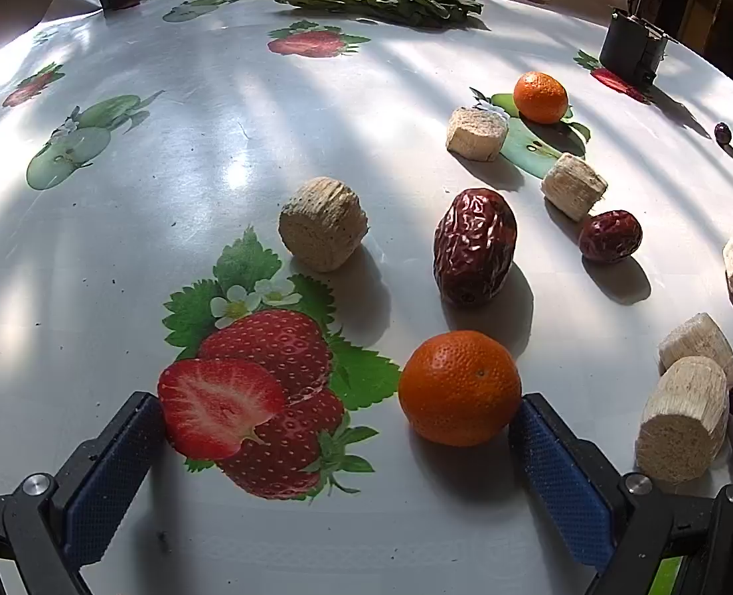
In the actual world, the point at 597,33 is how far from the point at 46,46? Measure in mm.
667 mm
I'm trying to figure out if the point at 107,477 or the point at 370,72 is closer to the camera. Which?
The point at 107,477
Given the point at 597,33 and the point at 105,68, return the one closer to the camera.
The point at 105,68
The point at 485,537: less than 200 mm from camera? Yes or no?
Yes
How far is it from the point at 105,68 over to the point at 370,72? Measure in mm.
219 mm
